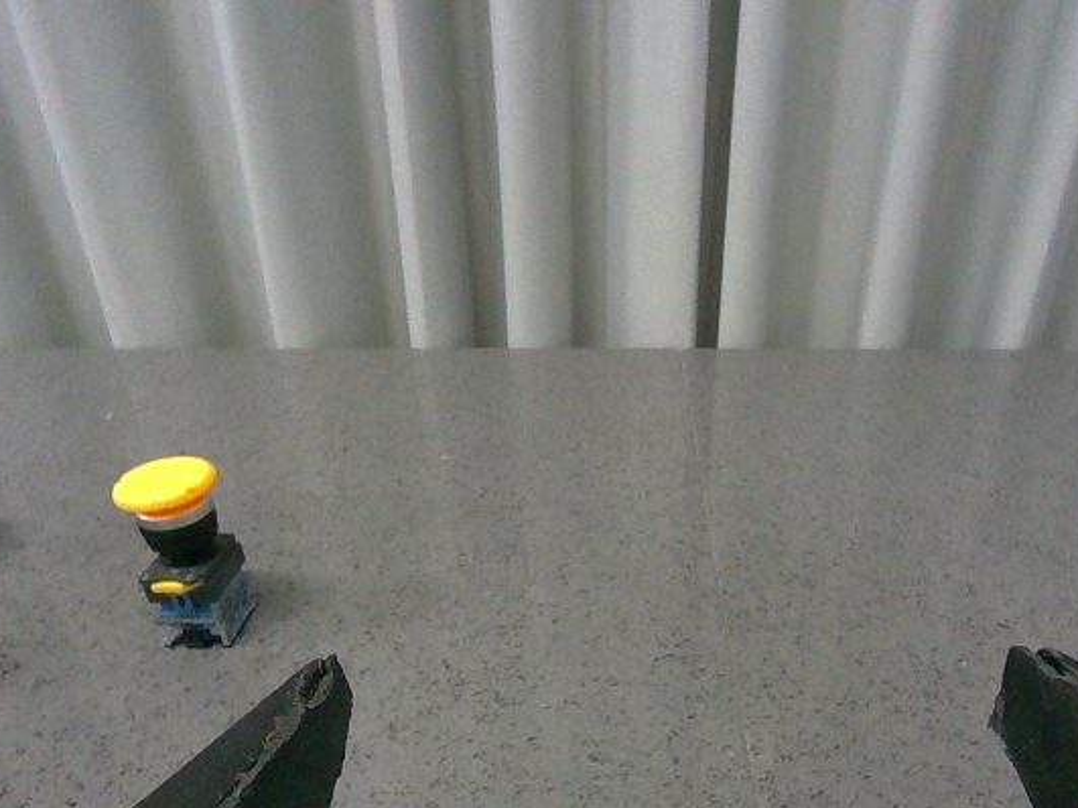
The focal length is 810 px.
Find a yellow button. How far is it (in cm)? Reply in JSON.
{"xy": [163, 488], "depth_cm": 31.5}
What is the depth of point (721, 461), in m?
0.499
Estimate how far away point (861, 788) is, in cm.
28.5
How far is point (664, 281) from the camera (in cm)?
67.5
